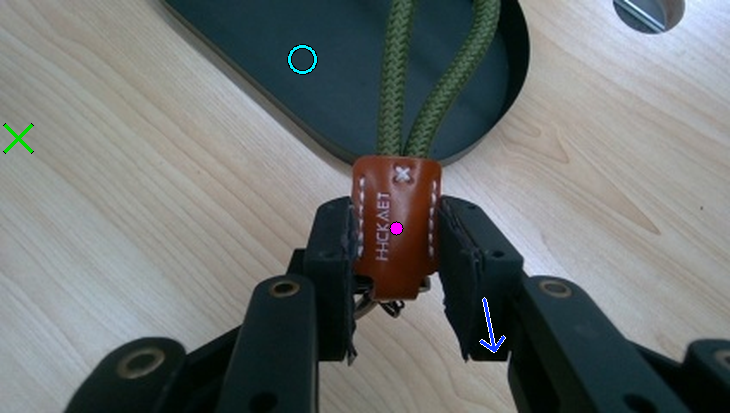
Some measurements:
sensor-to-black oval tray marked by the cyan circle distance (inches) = 10
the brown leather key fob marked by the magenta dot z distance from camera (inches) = 4
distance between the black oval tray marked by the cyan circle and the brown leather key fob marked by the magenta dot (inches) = 8
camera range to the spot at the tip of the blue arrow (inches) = 3
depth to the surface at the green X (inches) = 10
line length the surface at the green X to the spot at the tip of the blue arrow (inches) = 13
